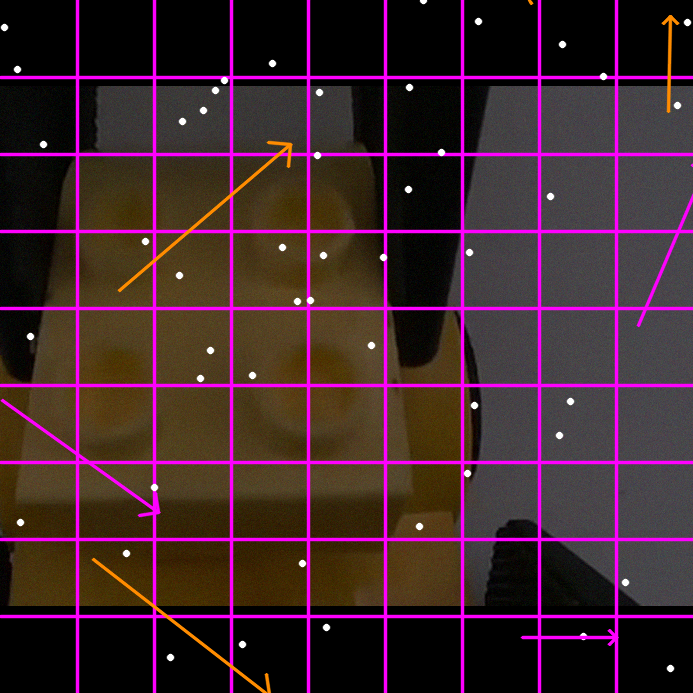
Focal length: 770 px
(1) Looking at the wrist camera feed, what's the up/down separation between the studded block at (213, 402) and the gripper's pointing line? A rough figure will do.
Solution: Up 33 millimetres.
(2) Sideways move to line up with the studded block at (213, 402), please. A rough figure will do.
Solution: Left 4 millimetres.
